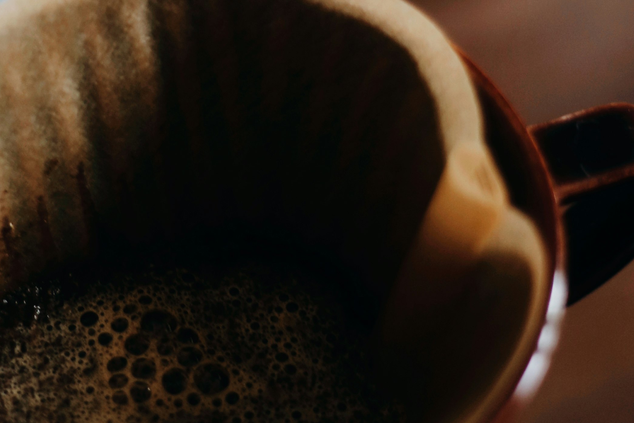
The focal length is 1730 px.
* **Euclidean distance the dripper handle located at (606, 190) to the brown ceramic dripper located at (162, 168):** 7.4 centimeters
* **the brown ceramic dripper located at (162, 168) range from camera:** 29.6 centimeters
